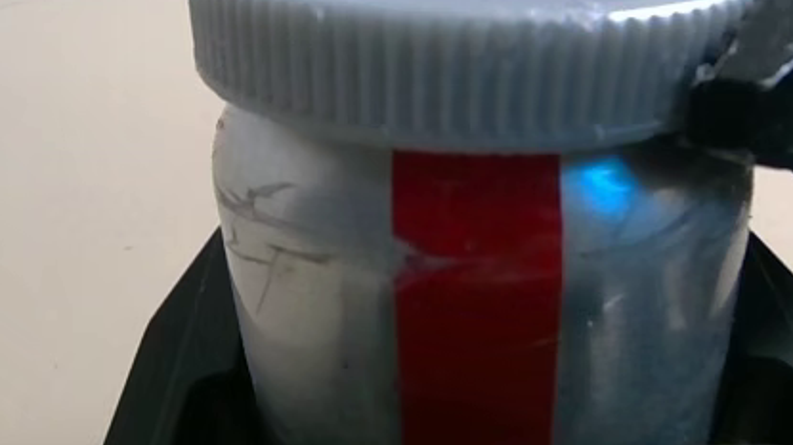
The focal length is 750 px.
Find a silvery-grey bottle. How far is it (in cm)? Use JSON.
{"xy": [474, 272], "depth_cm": 6.5}
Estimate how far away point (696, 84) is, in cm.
6.3
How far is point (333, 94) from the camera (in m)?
0.063
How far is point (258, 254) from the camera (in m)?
0.072
